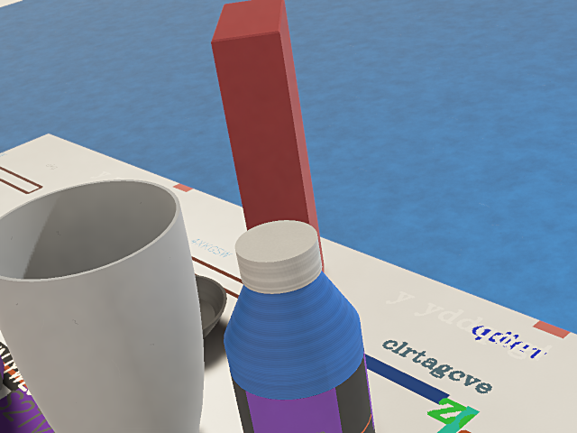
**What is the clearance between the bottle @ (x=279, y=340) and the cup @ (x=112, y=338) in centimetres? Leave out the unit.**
2.9

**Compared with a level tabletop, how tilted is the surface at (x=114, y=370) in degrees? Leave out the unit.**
87

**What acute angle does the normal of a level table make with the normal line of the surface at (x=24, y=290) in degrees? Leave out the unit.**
90

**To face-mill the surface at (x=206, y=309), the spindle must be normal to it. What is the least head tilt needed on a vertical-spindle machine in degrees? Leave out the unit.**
1

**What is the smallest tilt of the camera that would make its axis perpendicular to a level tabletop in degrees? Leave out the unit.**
63

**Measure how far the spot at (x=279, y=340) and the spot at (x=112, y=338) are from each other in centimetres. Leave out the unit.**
7.4

